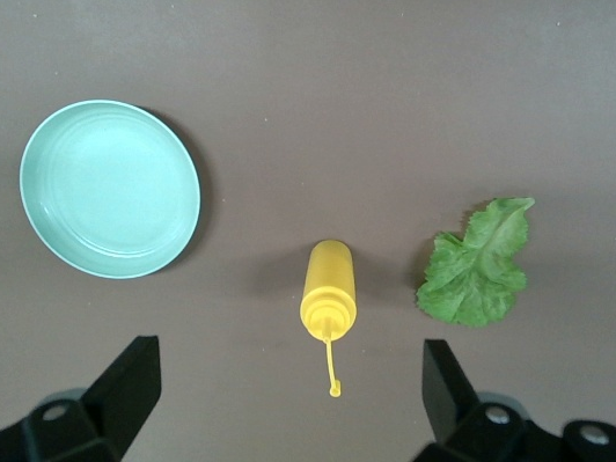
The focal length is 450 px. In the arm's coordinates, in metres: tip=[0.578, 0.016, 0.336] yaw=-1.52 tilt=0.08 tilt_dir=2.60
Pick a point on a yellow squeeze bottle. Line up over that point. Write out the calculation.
Yellow squeeze bottle: pixel (329, 288)
Spot straight below the gripper: (325, 185)
Gap right in the image ~ 0.008 m
Gap up in the image ~ -0.051 m
Image right, in the arm's axes = (cos(yaw), sin(yaw)) = (cos(-1.52), sin(-1.52)) = (0.051, -0.999)
Image up, in the arm's axes = (-sin(yaw), cos(yaw)) = (0.999, 0.051)
Move = gap right * image right + gap up * image up = 0.008 * (0.051, -0.999) + (-0.051) * (0.999, 0.051) = (-0.051, -0.011) m
New position = tip + move = (0.578, 0.016) + (-0.051, -0.011) = (0.527, 0.005) m
Length of the move = sqrt((-0.051)**2 + (-0.011)**2) = 0.052 m
Already lined up (within 0.02 m)? 0.052 >= 0.02, so no
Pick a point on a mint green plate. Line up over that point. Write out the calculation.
Mint green plate: pixel (110, 188)
Spot straight below the gripper: (325, 185)
Gap right in the image ~ -0.240 m
Gap up in the image ~ -0.002 m
Image right, in the arm's axes = (cos(yaw), sin(yaw)) = (cos(-1.52), sin(-1.52)) = (0.051, -0.999)
Image up, in the arm's axes = (-sin(yaw), cos(yaw)) = (0.999, 0.051)
Move = gap right * image right + gap up * image up = -0.240 * (0.051, -0.999) + (-0.002) * (0.999, 0.051) = (-0.014, 0.240) m
New position = tip + move = (0.578, 0.016) + (-0.014, 0.240) = (0.564, 0.256) m
Length of the move = sqrt((-0.014)**2 + 0.240**2) = 0.240 m
Already lined up (within 0.02 m)? 0.240 >= 0.02, so no
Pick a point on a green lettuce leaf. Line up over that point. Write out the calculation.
Green lettuce leaf: pixel (478, 263)
Spot straight below the gripper: (325, 185)
Gap right in the image ~ 0.170 m
Gap up in the image ~ -0.086 m
Image right, in the arm's axes = (cos(yaw), sin(yaw)) = (cos(-1.52), sin(-1.52)) = (0.051, -0.999)
Image up, in the arm's axes = (-sin(yaw), cos(yaw)) = (0.999, 0.051)
Move = gap right * image right + gap up * image up = 0.170 * (0.051, -0.999) + (-0.086) * (0.999, 0.051) = (-0.077, -0.174) m
New position = tip + move = (0.578, 0.016) + (-0.077, -0.174) = (0.501, -0.158) m
Length of the move = sqrt((-0.077)**2 + (-0.174)**2) = 0.190 m
Already lined up (within 0.02 m)? 0.190 >= 0.02, so no
